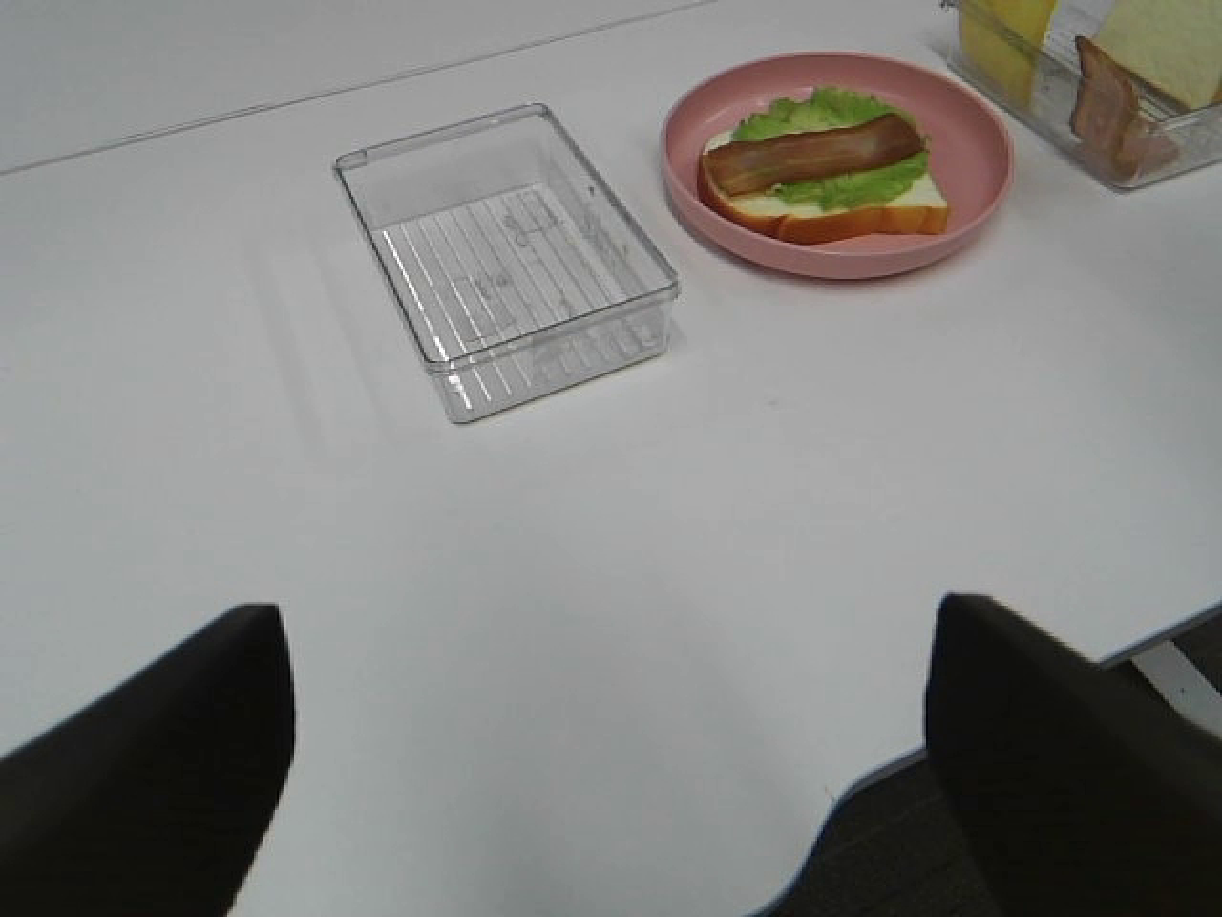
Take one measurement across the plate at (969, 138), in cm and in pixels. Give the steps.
Physical size ≈ 20.3 cm
Opposite edges: (663, 165), (1012, 165)
Apparent size = 1012 - 663 = 349 px
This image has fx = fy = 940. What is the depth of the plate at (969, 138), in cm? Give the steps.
Depth = focal length × physical size / apparent size = 940 × 20.3 / 349 = 54.7 cm
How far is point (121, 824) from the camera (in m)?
0.081
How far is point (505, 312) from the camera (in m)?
0.526
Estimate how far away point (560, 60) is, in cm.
70.4
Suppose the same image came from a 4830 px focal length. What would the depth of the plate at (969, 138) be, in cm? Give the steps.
Depth = focal length × physical size / apparent size = 4830 × 20.3 / 349 = 280.9 cm
